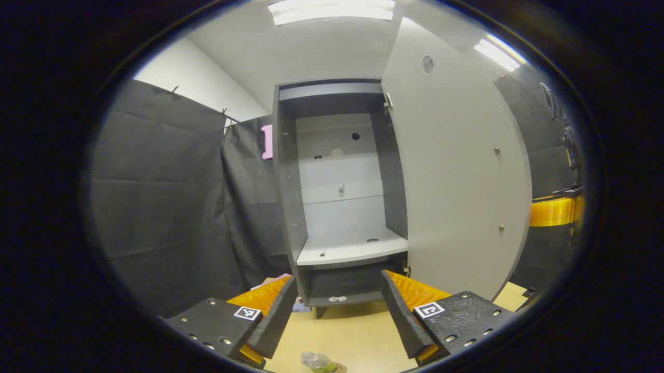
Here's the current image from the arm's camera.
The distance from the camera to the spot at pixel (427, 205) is 35.2 cm.
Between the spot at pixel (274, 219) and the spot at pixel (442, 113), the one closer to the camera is the spot at pixel (442, 113).
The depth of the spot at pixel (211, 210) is 91.6 cm.
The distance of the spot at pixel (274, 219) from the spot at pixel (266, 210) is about 9.4 cm.
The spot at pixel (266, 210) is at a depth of 106.4 cm.
